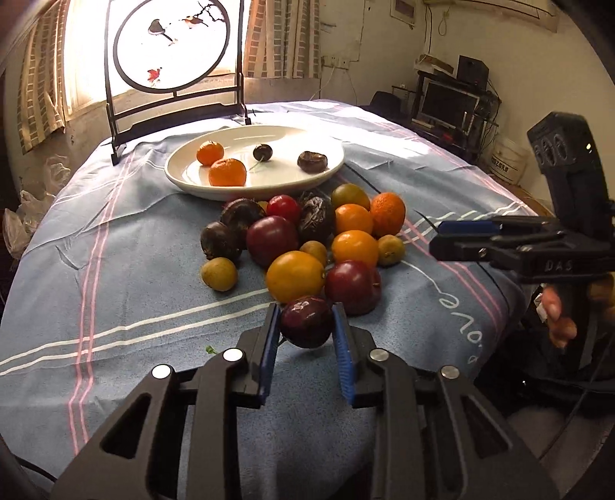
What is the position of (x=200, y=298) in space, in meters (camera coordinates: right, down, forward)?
(-0.081, 0.035, 0.168)

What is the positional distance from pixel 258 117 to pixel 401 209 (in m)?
0.577

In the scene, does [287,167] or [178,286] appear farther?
[287,167]

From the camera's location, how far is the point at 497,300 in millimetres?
161

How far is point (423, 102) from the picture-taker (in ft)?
4.386

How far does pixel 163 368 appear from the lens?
0.065m

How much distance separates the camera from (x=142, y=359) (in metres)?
0.123

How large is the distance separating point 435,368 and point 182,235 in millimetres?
245

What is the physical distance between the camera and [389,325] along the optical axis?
137 mm

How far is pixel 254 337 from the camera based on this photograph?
0.095 meters

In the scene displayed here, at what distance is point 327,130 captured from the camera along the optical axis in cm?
52.3

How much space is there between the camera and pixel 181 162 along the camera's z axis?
0.983 feet

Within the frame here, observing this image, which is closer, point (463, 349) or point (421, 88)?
point (463, 349)

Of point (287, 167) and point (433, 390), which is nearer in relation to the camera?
point (433, 390)

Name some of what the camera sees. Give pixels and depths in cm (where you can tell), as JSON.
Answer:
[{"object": "black stand", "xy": [173, 58]}, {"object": "white plate", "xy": [331, 169]}, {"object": "dark red cherry", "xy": [306, 325], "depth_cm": 11.0}, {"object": "yellow-orange fruit", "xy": [295, 276], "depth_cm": 14.9}, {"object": "red plum", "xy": [352, 287], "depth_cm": 14.6}]

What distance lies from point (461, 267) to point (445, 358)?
0.104 m

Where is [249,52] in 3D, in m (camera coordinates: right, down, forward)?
(-0.270, -0.977, 0.825)

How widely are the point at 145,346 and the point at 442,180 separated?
46.8cm
